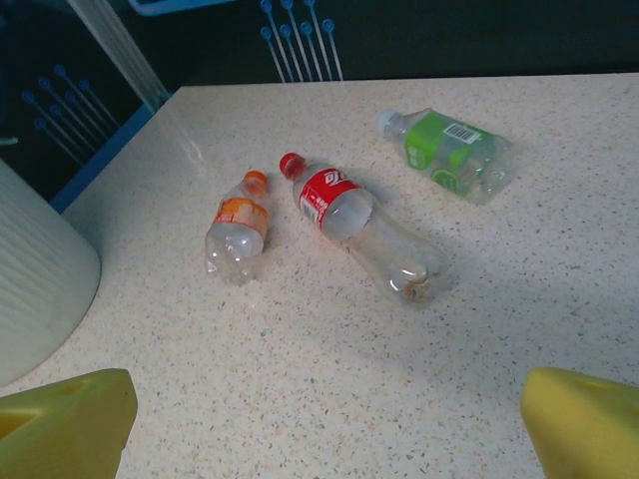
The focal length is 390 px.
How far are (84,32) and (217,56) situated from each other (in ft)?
0.799

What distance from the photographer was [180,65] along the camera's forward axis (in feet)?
2.434

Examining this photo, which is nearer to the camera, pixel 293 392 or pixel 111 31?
pixel 293 392

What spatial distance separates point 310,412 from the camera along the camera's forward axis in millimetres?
320

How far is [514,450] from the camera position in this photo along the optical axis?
0.865ft

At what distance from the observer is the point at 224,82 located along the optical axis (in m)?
0.730

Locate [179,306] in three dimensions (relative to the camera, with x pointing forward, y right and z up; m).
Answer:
(0.431, -0.156, -0.070)

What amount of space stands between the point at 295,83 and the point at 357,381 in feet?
1.689

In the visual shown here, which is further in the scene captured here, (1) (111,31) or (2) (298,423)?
(1) (111,31)

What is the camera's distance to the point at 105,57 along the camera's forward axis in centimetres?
73.0

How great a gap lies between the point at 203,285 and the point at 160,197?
0.203m

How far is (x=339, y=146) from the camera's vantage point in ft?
1.705

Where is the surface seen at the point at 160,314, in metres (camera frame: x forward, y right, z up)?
(0.432, -0.178, -0.079)

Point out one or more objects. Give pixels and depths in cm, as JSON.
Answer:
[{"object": "tabletop", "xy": [300, 379], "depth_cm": 33.9}]

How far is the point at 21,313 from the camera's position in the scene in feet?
1.318

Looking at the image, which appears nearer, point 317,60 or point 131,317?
point 131,317

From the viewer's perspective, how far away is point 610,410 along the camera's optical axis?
67mm

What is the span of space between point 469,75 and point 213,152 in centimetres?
38.8
